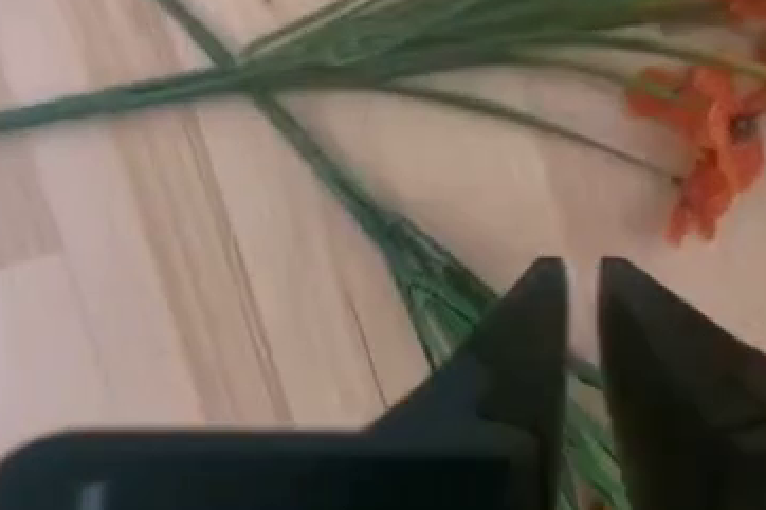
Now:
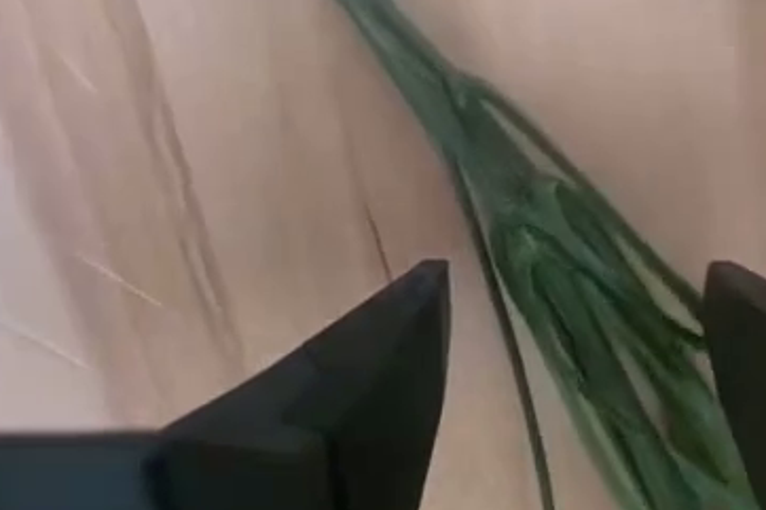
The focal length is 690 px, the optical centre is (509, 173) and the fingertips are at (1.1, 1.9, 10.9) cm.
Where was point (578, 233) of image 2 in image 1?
[458, 292]
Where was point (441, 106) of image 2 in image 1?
[378, 231]
